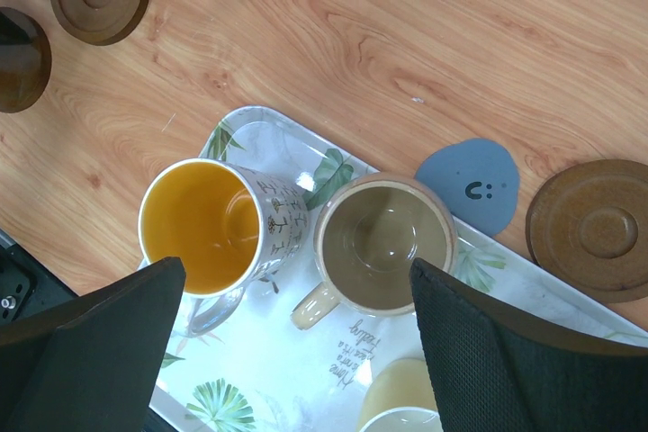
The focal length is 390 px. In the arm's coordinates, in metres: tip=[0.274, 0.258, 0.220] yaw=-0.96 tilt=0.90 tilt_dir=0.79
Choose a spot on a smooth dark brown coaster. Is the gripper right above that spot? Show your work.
Smooth dark brown coaster: at (7, 69)
Spot straight below the gripper: (342, 242)
Gap right in the picture: about -0.370 m
Gap up in the picture: about 0.178 m
Picture right, in the arm's axes = (cos(yaw), sin(yaw)) = (cos(-0.96), sin(-0.96)) = (0.574, -0.819)
Picture up, in the arm's axes = (-sin(yaw), cos(yaw)) = (0.819, 0.574)
Move = gap right * picture right + gap up * picture up = -0.370 * (0.574, -0.819) + 0.178 * (0.819, 0.574) = (-0.067, 0.405) m
New position = tip + move = (0.274, 0.258) + (-0.067, 0.405) = (0.207, 0.663) m
Length of the move = sqrt((-0.067)^2 + 0.405^2) = 0.411 m
Lined up (within 0.02 m)? 0.411 >= 0.02, so no
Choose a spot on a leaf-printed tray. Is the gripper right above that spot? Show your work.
Leaf-printed tray: at (265, 375)
Spot straight below the gripper: (342, 242)
Gap right in the picture: about -0.081 m
Gap up in the picture: about -0.130 m
Picture right, in the arm's axes = (cos(yaw), sin(yaw)) = (cos(-0.96), sin(-0.96)) = (0.574, -0.819)
Picture up, in the arm's axes = (-sin(yaw), cos(yaw)) = (0.819, 0.574)
Move = gap right * picture right + gap up * picture up = -0.081 * (0.574, -0.819) + (-0.130) * (0.819, 0.574) = (-0.153, -0.008) m
New position = tip + move = (0.274, 0.258) + (-0.153, -0.008) = (0.121, 0.250) m
Length of the move = sqrt((-0.153)^2 + (-0.008)^2) = 0.153 m
Lined up (within 0.02 m)? 0.153 >= 0.02, so no
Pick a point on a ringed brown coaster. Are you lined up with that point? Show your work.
Ringed brown coaster: at (609, 216)
Spot straight below the gripper: (342, 242)
Gap right in the picture: about 0.198 m
Gap up in the picture: about 0.020 m
Picture right, in the arm's axes = (cos(yaw), sin(yaw)) = (cos(-0.96), sin(-0.96)) = (0.574, -0.819)
Picture up, in the arm's axes = (-sin(yaw), cos(yaw)) = (0.819, 0.574)
Move = gap right * picture right + gap up * picture up = 0.198 * (0.574, -0.819) + 0.020 * (0.819, 0.574) = (0.130, -0.151) m
New position = tip + move = (0.274, 0.258) + (0.130, -0.151) = (0.404, 0.107) m
Length of the move = sqrt(0.130^2 + (-0.151)^2) = 0.199 m
Lined up (within 0.02 m)? 0.199 >= 0.02, so no
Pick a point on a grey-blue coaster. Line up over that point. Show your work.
Grey-blue coaster: at (469, 171)
Spot straight below the gripper: (342, 242)
Gap right in the picture: about 0.098 m
Gap up in the picture: about 0.057 m
Picture right, in the arm's axes = (cos(yaw), sin(yaw)) = (cos(-0.96), sin(-0.96)) = (0.574, -0.819)
Picture up, in the arm's axes = (-sin(yaw), cos(yaw)) = (0.819, 0.574)
Move = gap right * picture right + gap up * picture up = 0.098 * (0.574, -0.819) + 0.057 * (0.819, 0.574) = (0.103, -0.048) m
New position = tip + move = (0.274, 0.258) + (0.103, -0.048) = (0.377, 0.210) m
Length of the move = sqrt(0.103^2 + (-0.048)^2) = 0.114 m
Lined up before moving (within 0.02 m)? 0.114 >= 0.02, so no
